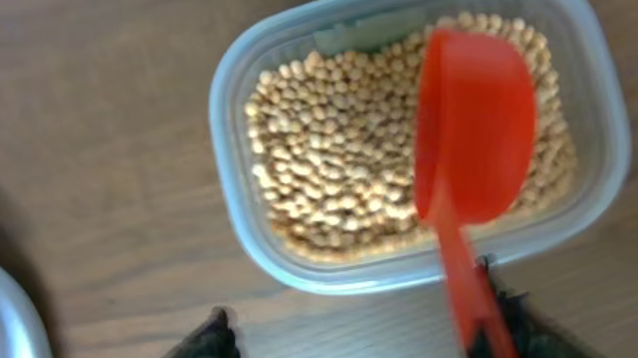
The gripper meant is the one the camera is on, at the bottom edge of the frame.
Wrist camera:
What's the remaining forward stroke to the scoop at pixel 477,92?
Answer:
81 mm ahead.
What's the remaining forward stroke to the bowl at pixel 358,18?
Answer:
128 mm ahead.
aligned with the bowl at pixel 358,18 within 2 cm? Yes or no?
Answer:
no
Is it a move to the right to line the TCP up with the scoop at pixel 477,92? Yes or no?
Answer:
yes
